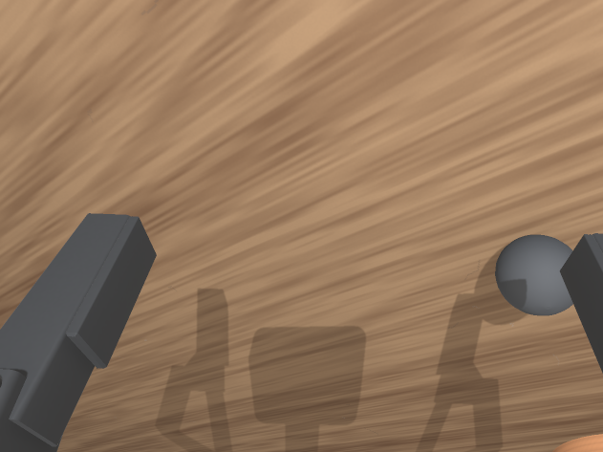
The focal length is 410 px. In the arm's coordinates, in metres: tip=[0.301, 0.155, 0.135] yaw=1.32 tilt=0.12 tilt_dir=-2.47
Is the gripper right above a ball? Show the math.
Ball: at (534, 274)
Where the gripper would land: (376, 110)
Offset right in the image ≈ 0.064 m
Offset up in the image ≈ -0.048 m
Image right, in the arm's axes = (cos(yaw), sin(yaw)) = (cos(1.32), sin(1.32)) = (0.248, 0.969)
Image up, in the arm's axes = (-sin(yaw), cos(yaw)) = (-0.969, 0.248)
Move = offset right · image right + offset up · image up = 0.064 · (0.248, 0.969) + (-0.048) · (-0.969, 0.248) = (0.062, 0.050) m
Goal = tip + move = (0.301, 0.155) + (0.062, 0.050) = (0.363, 0.205) m
Length of the move = √(0.062² + 0.050²) = 0.080 m
Lined up (within 0.02 m)? 0.080 ≥ 0.02, so no
